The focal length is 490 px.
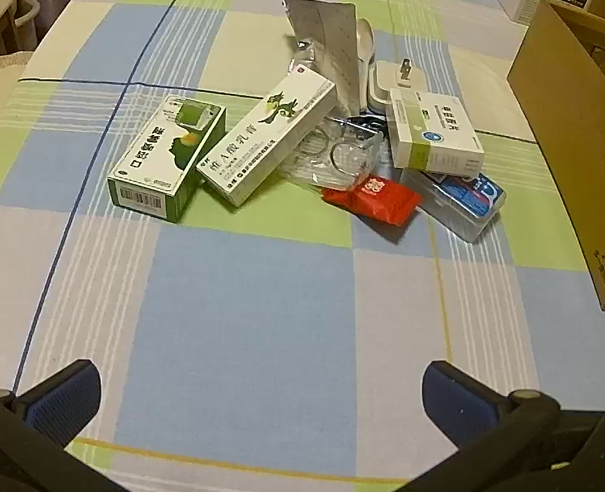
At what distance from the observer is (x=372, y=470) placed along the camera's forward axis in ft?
0.929

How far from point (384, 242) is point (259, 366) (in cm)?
14.3

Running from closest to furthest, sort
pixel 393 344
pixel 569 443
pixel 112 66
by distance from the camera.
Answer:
pixel 569 443, pixel 393 344, pixel 112 66

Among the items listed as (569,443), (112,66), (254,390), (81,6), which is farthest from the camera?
(81,6)

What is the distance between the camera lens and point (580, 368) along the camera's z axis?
34.7cm

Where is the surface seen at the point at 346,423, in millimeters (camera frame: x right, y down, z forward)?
(29, 112, 298)

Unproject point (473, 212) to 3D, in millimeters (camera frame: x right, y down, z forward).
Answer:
(139, -27, 382)

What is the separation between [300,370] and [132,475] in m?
0.126

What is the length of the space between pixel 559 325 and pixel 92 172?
1.341ft

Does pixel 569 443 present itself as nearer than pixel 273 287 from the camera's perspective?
Yes

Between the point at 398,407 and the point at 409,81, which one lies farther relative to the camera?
the point at 409,81

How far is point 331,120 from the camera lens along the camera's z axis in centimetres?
42.8

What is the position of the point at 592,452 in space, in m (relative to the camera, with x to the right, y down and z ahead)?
(0.051, 0.035, 0.070)

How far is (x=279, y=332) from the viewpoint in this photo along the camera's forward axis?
1.074 feet

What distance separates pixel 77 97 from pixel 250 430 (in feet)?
1.158

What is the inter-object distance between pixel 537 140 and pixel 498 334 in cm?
27.0

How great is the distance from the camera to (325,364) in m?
0.320

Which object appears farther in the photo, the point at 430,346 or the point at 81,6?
the point at 81,6

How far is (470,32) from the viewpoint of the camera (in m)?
0.631

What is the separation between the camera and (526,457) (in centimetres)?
7.6

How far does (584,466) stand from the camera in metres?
0.063

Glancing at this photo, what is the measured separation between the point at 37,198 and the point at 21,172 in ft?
0.119

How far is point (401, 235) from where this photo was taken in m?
0.394
